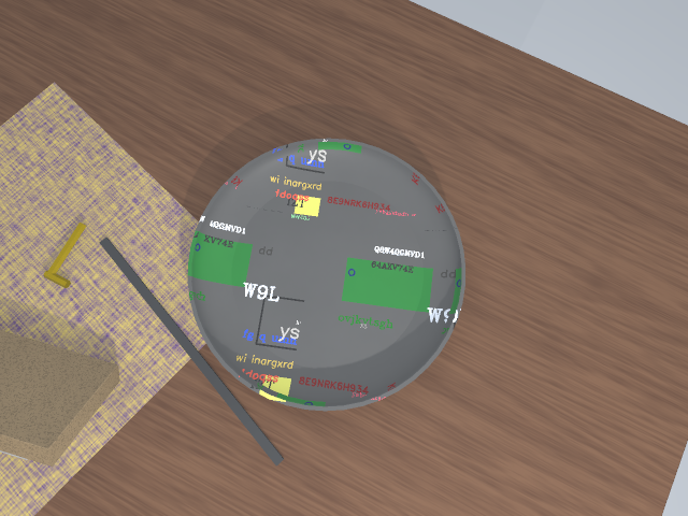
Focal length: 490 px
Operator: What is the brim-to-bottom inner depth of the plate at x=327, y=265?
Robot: 1 in
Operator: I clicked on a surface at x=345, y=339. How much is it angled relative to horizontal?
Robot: 0°
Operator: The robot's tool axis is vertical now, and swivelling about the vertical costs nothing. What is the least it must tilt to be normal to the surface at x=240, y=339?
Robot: 21°
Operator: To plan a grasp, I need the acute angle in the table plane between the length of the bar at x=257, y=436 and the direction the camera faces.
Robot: 43°
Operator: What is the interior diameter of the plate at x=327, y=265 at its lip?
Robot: 10 in
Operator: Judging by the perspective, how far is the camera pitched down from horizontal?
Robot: 77°
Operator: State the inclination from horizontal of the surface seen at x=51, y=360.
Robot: 44°
